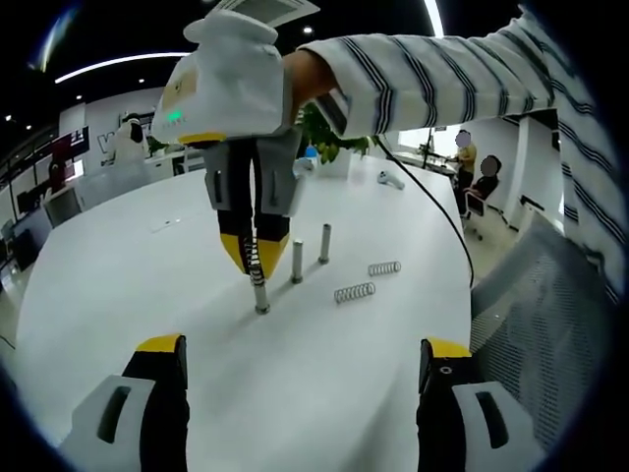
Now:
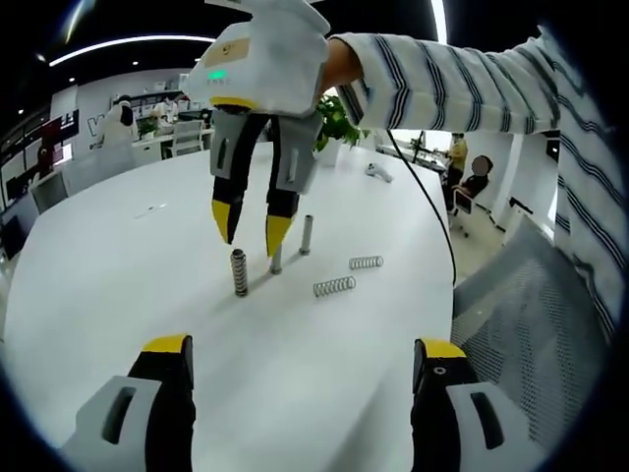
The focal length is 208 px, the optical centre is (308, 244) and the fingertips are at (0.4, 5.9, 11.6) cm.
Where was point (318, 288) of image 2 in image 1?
[339, 295]
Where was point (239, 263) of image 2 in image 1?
[257, 276]
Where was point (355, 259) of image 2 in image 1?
[373, 265]
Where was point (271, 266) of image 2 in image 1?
[292, 276]
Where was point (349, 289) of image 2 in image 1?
[369, 295]
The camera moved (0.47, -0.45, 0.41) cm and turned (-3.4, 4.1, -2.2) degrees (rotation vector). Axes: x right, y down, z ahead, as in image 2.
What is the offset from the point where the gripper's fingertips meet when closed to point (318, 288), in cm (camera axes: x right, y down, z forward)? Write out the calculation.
Same point in image 1: (339, 295)
Lens distortion: small
Without the rotation = (339, 295) rotated by (3.4, -4.1, 2.2) degrees = (322, 283)
Disparity in y = 283 - 288 = -5 px, too small to triangulate
Depth by eye ≈ 24.1 cm
Right of the camera = (x - centre x) × depth / focal length = (318 - 308) × 24.1 / 208 = 1.2 cm
Down from the camera = (y - centre y) × depth / focal length = (288 - 244) × 24.1 / 208 = 5.1 cm
From the fingertips = (right, down, depth) - fingertips = (1.2, 5.1, 24.1) - (0.4, 5.9, 11.6) = (0.8, -0.8, 12.5) cm
Would closing now pinch that exact spot? no
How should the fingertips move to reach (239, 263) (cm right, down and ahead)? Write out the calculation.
Same point in image 1: (257, 276)
Lens distortion: small
Without the rotation = (257, 276) rotated by (3.4, -4.1, 2.2) degrees = (240, 262)
Disparity in x = 240 - 239 = 1 px, too small to triangulate
Depth by eye ≈ 19.6 cm
Right of the camera ≈ -6.8 cm
Down from the camera ≈ 1.8 cm
From the fingertips = (right, down, depth) - fingertips = (-6.8, 1.8, 19.6) - (0.4, 5.9, 11.6) = (-7.2, -4.1, 8.0) cm
Would closing now pinch that exact spot? no
